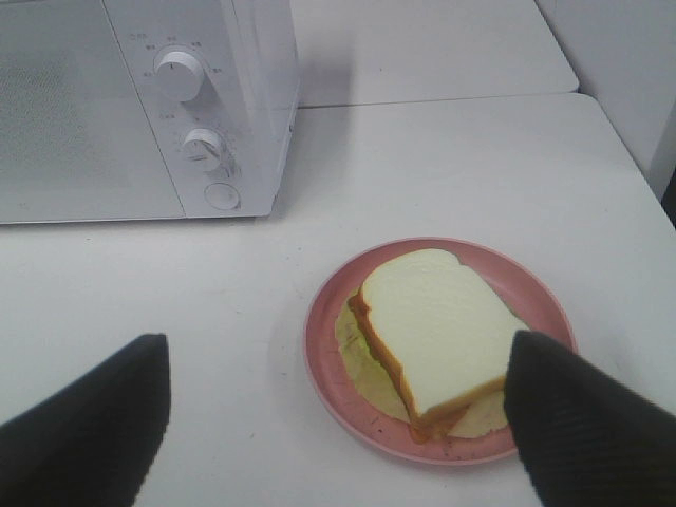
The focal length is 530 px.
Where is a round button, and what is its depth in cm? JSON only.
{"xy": [222, 195], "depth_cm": 54.2}
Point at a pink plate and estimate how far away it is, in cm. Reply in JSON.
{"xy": [520, 289], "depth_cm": 45.8}
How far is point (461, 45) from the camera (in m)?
0.833
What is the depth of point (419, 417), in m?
0.356
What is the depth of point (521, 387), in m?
0.113
